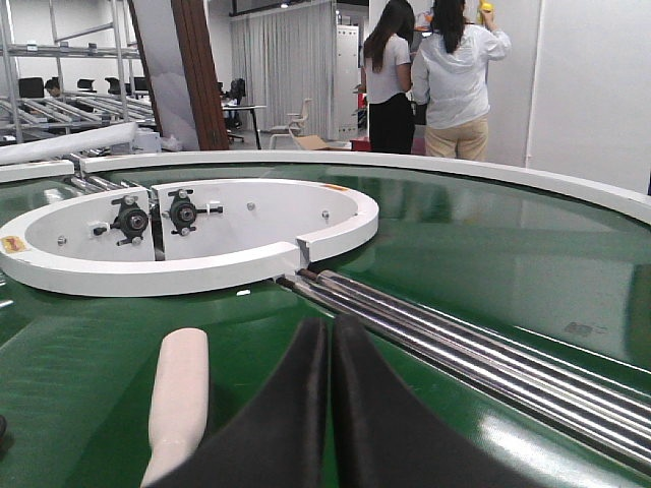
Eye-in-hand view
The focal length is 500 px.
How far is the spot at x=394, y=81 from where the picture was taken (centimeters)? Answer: 296.7 centimeters.
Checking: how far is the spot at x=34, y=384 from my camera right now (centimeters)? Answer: 45.2 centimeters.
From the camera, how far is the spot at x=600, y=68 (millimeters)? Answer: 2871 millimeters.
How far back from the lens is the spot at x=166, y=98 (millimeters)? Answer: 2170 millimeters.
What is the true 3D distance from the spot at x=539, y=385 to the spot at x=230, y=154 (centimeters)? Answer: 143.4 centimeters.
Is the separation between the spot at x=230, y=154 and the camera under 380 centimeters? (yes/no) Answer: Yes.
